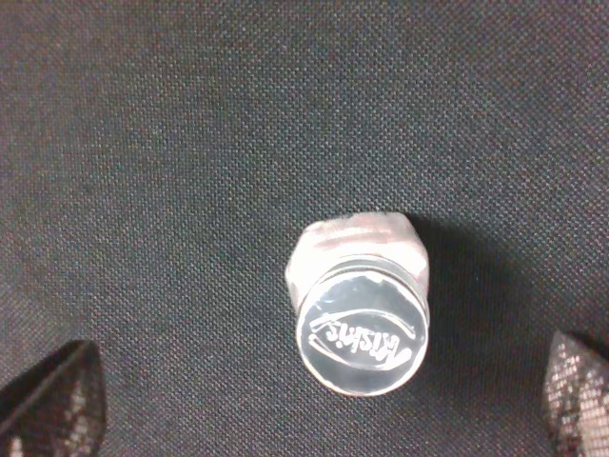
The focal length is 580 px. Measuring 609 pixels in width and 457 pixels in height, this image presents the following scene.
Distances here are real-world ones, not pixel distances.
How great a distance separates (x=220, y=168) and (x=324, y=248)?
69 millimetres

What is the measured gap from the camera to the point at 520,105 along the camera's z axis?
20.6cm

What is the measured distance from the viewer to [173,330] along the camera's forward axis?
0.761 feet

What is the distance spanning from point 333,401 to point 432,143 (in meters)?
0.108

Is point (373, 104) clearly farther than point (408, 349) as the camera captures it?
Yes

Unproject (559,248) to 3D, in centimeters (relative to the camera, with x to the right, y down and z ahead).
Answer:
(9.3, 0.7, 21.4)

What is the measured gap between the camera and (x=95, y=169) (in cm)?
22.2

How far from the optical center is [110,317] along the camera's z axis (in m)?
0.233

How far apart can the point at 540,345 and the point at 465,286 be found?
0.036 metres

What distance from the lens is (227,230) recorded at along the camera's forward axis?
0.729 ft

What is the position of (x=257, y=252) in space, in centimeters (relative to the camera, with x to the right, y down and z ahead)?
(-1.9, 0.9, 22.3)

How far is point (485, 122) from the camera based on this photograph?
0.681 feet

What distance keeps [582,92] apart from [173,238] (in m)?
0.157

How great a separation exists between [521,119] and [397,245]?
3.09 inches

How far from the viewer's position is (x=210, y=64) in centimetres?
21.1

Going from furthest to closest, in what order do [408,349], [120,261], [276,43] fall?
[120,261], [276,43], [408,349]

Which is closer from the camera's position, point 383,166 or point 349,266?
point 349,266

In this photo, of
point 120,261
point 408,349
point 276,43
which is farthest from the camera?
point 120,261

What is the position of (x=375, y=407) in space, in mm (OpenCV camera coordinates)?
(28, 71, 232)

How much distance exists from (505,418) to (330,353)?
124mm

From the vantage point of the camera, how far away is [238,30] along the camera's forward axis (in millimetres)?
208

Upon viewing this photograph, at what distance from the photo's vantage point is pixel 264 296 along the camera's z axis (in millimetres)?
226

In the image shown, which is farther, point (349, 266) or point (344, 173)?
point (344, 173)
